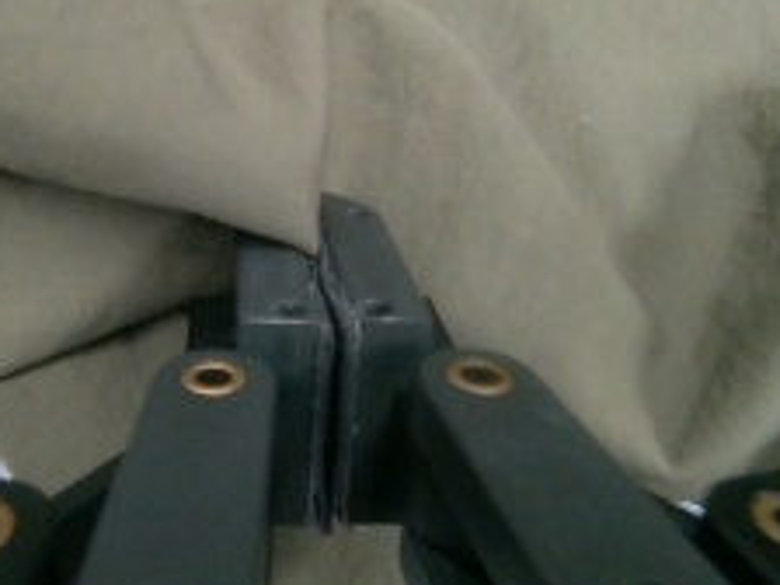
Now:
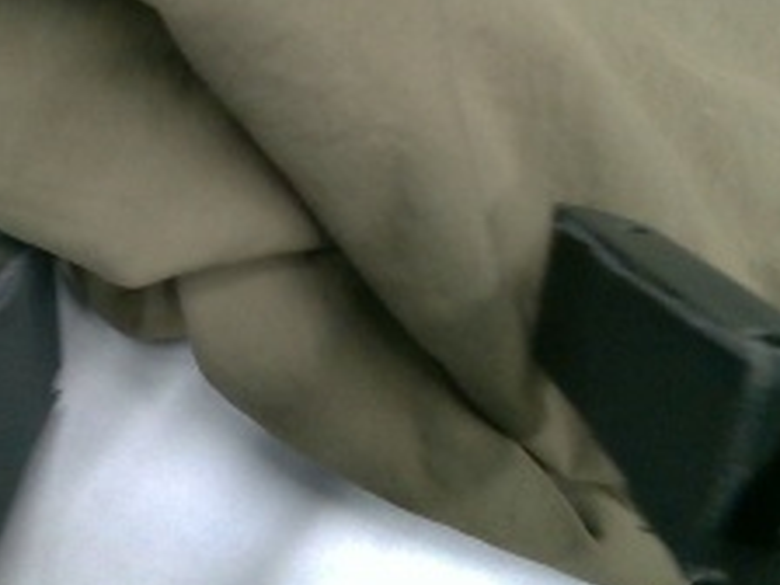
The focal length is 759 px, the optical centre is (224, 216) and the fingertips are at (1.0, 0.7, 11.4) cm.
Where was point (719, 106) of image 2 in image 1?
[597, 111]
